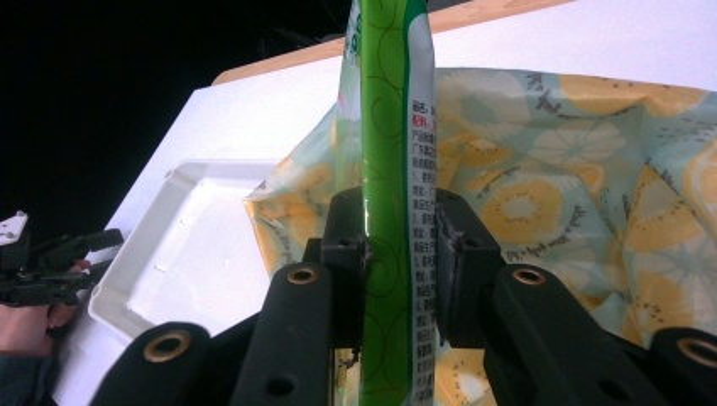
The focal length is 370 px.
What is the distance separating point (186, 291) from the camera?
40.1 centimetres

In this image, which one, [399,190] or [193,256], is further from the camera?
[193,256]

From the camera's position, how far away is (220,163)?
0.429 m

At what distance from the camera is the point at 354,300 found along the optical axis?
0.080m

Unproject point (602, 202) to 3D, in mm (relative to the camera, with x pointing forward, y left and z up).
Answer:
(198, -133, 0)

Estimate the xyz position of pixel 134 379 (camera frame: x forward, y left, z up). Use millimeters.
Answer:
(51, 31, -25)

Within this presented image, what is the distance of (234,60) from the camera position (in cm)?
138.4

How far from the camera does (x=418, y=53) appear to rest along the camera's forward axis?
8.7 cm

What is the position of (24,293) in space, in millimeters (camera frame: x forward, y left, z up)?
(414, 378, -103)

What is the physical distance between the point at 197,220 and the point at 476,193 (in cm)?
35.5

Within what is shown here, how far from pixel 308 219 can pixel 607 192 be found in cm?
17.0

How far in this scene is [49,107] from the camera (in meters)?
0.878

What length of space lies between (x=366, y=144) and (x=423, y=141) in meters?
0.014

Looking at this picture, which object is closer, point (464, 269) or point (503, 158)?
point (464, 269)

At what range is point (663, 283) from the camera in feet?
0.449

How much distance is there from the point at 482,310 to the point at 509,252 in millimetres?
154

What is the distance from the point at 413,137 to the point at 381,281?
0.113 ft

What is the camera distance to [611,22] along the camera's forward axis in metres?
0.294

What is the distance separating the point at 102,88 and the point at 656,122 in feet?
3.892

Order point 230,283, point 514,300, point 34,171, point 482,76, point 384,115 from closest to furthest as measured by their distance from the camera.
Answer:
point 514,300
point 384,115
point 482,76
point 230,283
point 34,171

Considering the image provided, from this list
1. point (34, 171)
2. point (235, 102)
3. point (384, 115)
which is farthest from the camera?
point (34, 171)

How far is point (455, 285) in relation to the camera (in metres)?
0.079

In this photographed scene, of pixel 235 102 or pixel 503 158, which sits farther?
pixel 235 102
